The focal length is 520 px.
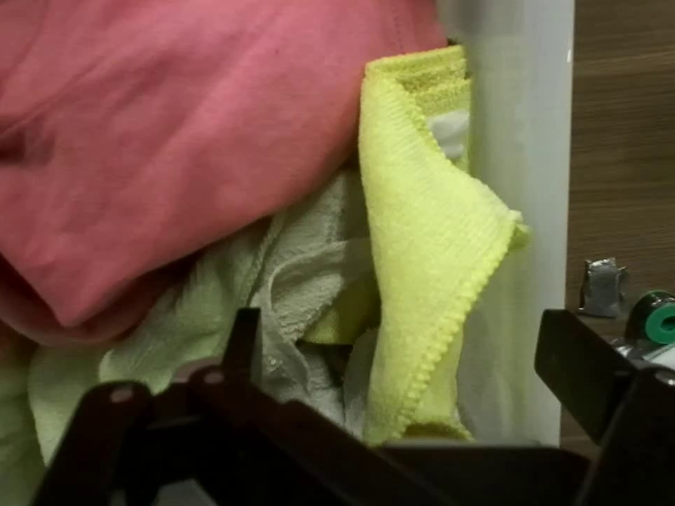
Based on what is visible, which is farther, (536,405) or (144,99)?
(536,405)

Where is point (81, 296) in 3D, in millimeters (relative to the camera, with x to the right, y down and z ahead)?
(-74, 13, 145)

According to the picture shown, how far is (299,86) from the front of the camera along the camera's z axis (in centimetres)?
15.5

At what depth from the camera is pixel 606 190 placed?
53.6cm

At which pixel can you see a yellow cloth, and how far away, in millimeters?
(429,245), 147 millimeters

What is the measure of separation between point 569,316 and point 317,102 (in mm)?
97

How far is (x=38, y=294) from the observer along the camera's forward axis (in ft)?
0.52

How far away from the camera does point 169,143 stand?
14.6 centimetres

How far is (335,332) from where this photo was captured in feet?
0.67

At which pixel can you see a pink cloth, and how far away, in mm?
(169, 141), 146 mm

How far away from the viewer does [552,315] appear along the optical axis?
155mm

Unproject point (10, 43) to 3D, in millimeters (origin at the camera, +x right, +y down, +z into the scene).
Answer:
(-99, -64, 151)

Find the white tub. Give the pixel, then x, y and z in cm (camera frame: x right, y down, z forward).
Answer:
[527, 141], at (5.8, -3.4, 16.2)

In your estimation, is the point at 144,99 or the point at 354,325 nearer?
the point at 144,99

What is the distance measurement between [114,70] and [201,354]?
0.357ft

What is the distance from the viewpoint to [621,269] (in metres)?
0.57

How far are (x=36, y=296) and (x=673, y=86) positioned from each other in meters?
0.55

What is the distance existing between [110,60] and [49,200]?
0.04 meters

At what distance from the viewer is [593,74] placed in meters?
0.49
